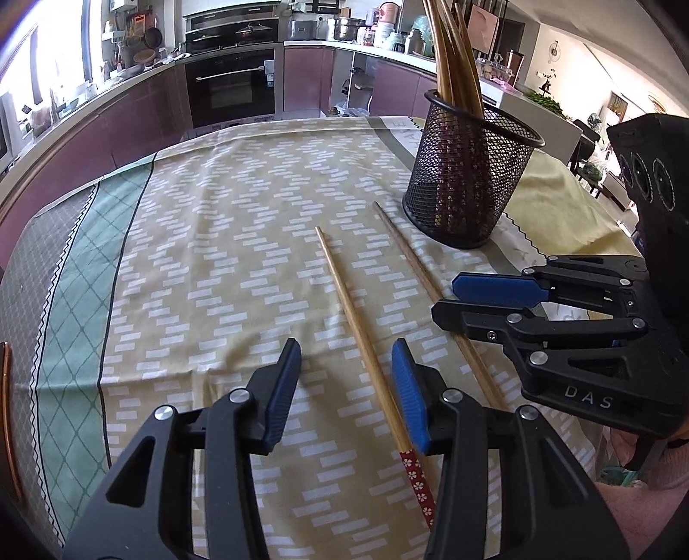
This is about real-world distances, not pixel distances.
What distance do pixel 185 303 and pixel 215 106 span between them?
7.708 feet

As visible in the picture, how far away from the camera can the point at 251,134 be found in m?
0.25

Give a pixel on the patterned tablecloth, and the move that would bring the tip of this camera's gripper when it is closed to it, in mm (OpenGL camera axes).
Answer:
(207, 241), offset (-93, 60, -30)

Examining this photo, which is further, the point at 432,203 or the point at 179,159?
the point at 179,159

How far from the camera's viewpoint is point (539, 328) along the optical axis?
0.08 m

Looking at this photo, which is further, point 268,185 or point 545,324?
point 268,185

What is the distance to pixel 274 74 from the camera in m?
1.64

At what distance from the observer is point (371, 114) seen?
4.061 ft

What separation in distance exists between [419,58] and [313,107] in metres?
1.61

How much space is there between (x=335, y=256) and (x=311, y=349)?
0.06 m

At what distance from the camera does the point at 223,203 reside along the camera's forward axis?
186mm

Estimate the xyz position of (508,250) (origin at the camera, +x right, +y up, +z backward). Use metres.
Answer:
(0.132, 0.023, -0.185)

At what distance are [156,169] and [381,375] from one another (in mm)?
294

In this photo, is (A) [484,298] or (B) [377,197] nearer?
(A) [484,298]

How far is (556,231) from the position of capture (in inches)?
8.51

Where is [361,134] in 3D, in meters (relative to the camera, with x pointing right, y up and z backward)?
(0.018, 0.172, -0.282)

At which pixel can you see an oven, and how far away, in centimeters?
[235, 86], 160.6 centimeters

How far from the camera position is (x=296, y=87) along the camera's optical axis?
181.1cm

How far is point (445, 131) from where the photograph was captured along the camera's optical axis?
13.3 centimetres
